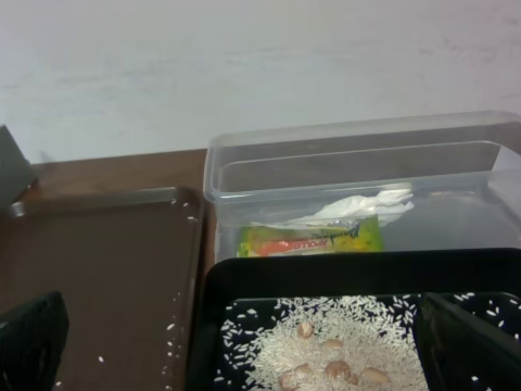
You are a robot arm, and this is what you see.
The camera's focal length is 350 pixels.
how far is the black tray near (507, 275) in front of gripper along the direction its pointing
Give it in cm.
About 15.7 centimetres.
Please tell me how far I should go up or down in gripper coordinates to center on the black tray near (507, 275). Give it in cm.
Down: 10.4 centimetres.
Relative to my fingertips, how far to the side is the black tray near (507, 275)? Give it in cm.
Right: 21.7 centimetres.
